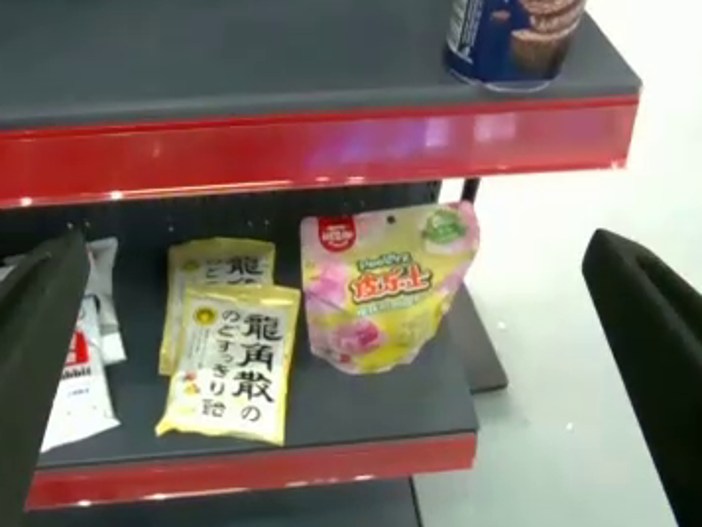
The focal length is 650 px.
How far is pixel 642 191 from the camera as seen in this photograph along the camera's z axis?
1810 millimetres

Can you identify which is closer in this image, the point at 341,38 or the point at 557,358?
the point at 341,38

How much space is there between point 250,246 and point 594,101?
1.757ft

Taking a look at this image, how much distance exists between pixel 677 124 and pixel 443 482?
1324 mm

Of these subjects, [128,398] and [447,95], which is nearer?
[447,95]

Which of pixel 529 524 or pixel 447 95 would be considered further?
pixel 529 524

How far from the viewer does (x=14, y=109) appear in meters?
0.317

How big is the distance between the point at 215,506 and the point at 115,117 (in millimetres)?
845

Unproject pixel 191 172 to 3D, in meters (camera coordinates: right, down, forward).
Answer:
(-0.084, -0.048, 0.331)

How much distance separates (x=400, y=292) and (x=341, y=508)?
533 mm

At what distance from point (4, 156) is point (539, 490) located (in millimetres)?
1182

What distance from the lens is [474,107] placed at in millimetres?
350

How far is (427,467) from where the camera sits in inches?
28.22

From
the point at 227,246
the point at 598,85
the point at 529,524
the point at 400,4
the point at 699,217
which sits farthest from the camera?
the point at 699,217

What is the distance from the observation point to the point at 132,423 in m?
0.661

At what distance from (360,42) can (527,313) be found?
3.994ft

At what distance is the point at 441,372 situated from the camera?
0.756 meters

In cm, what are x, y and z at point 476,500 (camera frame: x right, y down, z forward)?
(22.9, 44.4, 122.5)

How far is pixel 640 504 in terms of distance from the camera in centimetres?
126.0

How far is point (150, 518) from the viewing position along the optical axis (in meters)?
0.992

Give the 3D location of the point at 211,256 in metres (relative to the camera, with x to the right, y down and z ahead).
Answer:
(-0.181, -0.008, 0.813)

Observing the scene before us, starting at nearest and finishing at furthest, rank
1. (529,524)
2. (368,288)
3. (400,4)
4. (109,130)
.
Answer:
(109,130) < (400,4) < (368,288) < (529,524)

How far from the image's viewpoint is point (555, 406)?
1365 millimetres
